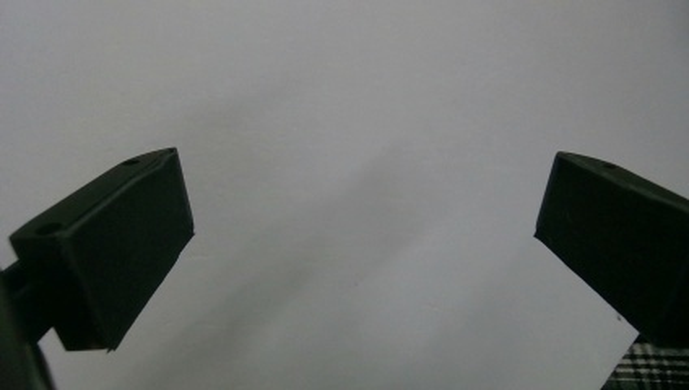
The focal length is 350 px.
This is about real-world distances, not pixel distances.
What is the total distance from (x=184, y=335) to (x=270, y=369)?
0.120 feet

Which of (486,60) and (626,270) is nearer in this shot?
(626,270)

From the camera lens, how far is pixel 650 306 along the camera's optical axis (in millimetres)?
63

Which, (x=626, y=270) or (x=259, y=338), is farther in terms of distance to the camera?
(x=259, y=338)

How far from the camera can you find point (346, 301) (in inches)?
6.04

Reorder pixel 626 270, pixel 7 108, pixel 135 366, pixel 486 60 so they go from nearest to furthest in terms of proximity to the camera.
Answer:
pixel 626 270
pixel 135 366
pixel 7 108
pixel 486 60

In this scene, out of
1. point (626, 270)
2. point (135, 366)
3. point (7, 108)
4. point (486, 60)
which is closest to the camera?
point (626, 270)

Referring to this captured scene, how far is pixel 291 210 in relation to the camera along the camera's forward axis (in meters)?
0.17

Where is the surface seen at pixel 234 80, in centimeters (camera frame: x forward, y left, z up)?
(19.0, 5.9, 6.2)

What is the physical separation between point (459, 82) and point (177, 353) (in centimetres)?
20.4

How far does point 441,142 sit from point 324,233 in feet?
0.28

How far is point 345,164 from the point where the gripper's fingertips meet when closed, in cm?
7.3

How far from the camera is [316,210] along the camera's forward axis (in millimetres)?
168

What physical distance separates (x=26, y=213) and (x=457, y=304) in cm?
19.0

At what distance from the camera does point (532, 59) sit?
23.5 cm

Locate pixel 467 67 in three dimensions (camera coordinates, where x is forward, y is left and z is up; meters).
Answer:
(0.222, -0.077, 0.081)

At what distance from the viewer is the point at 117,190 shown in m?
0.07

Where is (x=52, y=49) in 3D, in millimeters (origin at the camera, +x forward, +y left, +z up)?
(179, 149, 75)

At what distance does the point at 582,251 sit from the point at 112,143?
188 millimetres

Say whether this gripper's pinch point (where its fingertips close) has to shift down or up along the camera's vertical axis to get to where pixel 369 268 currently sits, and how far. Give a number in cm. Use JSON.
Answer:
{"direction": "down", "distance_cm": 3.8}

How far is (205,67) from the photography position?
19.0 centimetres

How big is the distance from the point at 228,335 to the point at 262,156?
0.08m

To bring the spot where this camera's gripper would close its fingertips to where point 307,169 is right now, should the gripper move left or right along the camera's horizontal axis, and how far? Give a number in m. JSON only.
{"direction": "left", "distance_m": 0.023}

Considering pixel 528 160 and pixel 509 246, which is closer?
pixel 509 246

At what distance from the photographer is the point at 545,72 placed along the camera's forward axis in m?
0.23

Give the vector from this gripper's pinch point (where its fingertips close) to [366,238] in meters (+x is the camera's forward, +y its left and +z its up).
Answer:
(0.059, -0.005, -0.025)

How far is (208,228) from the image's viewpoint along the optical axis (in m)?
0.16
